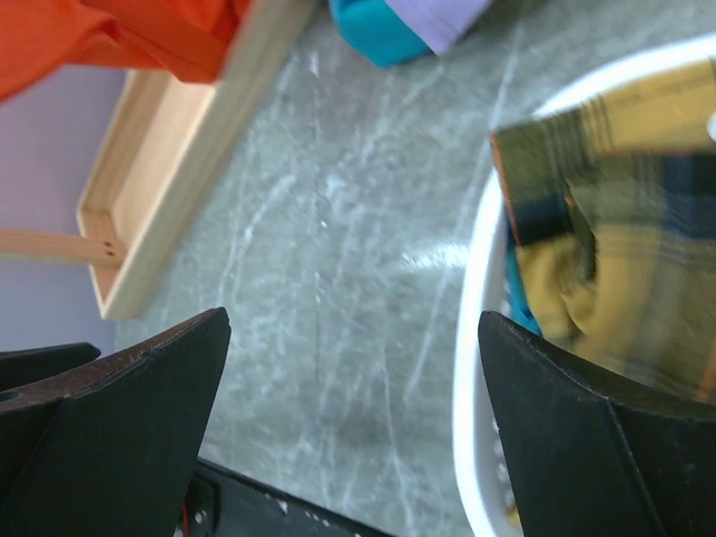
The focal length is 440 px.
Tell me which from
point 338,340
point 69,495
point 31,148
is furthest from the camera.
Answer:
point 31,148

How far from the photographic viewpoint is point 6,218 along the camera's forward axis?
68.0 centimetres

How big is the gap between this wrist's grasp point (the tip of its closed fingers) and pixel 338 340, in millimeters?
245

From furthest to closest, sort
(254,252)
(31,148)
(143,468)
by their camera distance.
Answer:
(31,148) → (254,252) → (143,468)

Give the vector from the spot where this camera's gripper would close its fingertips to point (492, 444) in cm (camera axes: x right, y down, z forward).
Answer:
(6.6, 6.7, 6.1)

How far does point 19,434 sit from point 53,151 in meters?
0.854

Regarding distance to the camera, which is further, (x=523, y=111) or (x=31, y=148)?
(x=31, y=148)

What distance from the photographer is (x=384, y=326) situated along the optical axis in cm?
35.6

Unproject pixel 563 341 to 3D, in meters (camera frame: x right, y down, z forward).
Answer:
(0.091, 0.035, 0.202)

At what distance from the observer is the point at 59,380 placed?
8.7 centimetres

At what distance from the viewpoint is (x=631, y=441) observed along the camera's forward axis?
0.063 meters

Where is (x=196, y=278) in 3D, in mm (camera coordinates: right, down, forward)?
(-218, 15, 561)

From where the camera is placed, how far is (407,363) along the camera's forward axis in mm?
338

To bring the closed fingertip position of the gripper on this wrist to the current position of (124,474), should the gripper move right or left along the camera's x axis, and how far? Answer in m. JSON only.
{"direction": "left", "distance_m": 0.044}

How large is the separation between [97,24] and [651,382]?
37.7cm

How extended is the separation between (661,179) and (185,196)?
51.1cm

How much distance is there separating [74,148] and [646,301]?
34.90 inches

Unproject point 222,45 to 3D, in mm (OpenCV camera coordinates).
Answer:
(-145, -222, 437)

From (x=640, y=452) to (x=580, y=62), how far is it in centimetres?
27.4

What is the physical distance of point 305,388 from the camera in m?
0.413

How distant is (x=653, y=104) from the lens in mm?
165

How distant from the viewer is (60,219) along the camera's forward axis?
0.734 meters

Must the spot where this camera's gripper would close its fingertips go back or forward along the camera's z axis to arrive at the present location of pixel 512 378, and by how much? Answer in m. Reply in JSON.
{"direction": "back", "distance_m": 0.033}

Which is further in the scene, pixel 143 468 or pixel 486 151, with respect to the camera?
pixel 486 151

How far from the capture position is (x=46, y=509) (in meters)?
0.070

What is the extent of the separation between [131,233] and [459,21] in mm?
618

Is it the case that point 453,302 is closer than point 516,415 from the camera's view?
No
